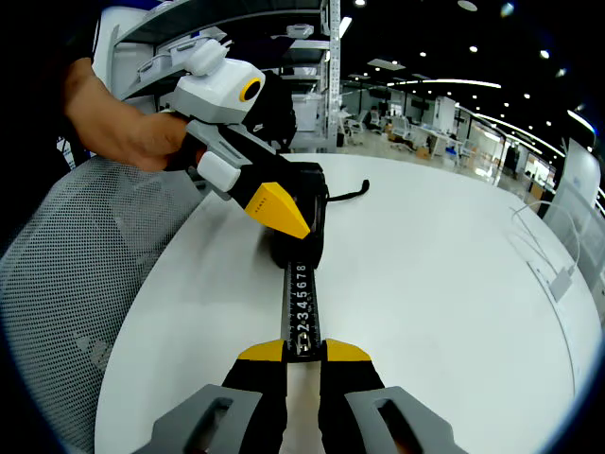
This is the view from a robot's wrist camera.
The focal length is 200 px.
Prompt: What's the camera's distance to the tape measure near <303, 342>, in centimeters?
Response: 11.7 centimeters

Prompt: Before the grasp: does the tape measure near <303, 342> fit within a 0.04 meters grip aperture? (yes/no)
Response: yes

